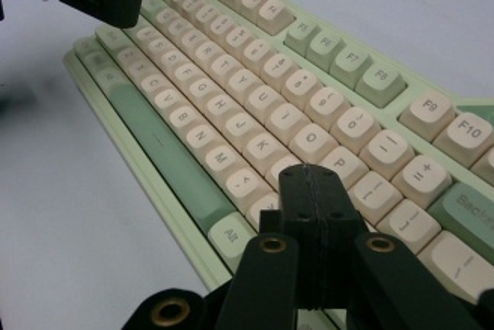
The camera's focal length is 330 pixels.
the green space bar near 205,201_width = 17 millimetres
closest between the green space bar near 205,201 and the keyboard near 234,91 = The green space bar
